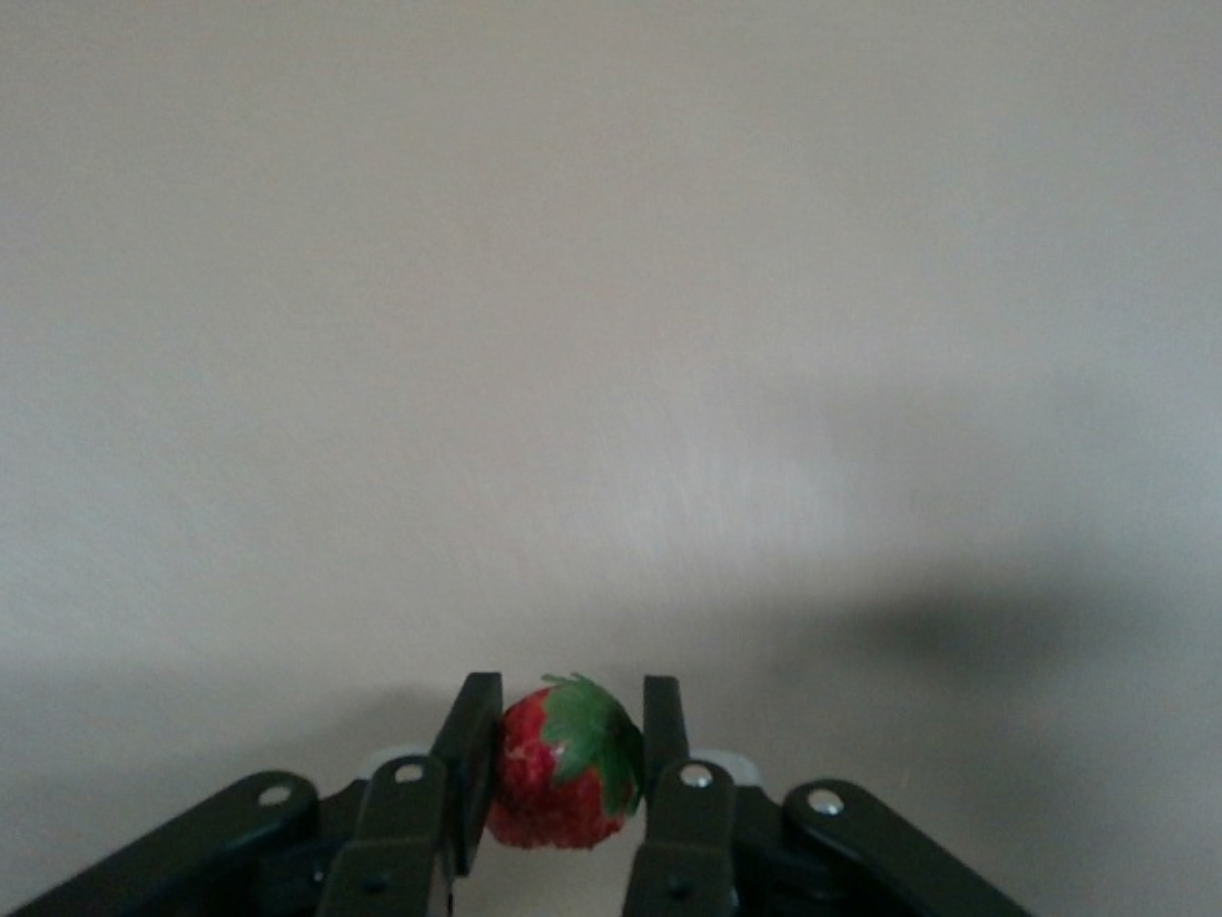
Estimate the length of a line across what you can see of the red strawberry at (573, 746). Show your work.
Real span ≈ 3.1 cm
Opposite edges: (559, 847), (584, 679)
Span in the image = √((584 − 559)² + (847 − 679)²) = 170 px
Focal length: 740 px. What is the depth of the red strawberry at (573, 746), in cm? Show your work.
Depth = focal length × real span / span in the image = 740 × 3.1 / 170 = 13.5 cm
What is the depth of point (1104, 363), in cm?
27.4
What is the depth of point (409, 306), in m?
0.216
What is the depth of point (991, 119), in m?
0.284
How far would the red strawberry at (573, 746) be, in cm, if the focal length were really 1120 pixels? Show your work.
Depth = focal length × real span / span in the image = 1120 × 3.1 / 170 = 20.4 cm
